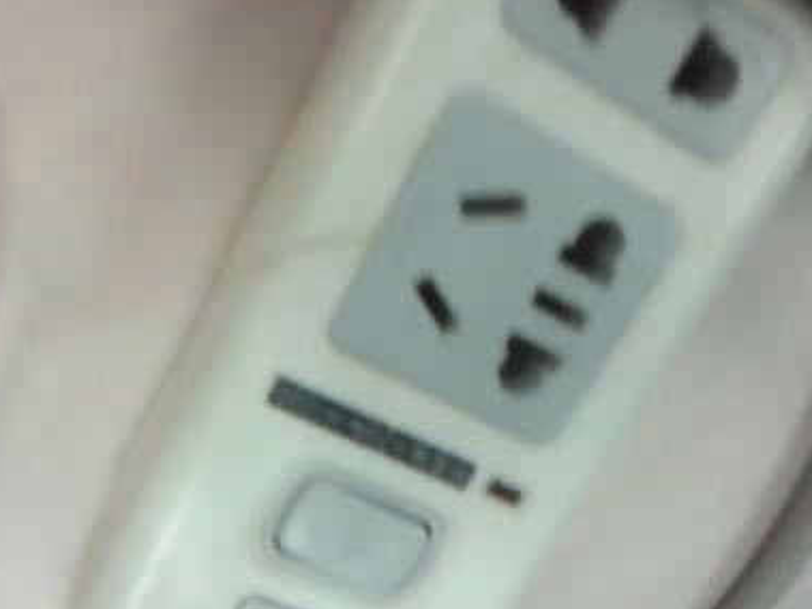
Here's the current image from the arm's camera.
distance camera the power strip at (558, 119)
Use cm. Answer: ~11.4 centimeters
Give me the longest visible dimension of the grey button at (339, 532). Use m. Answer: ~0.020 meters
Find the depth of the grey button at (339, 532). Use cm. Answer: ~12.9 centimeters
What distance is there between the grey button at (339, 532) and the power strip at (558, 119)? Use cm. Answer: ~5.9 centimeters
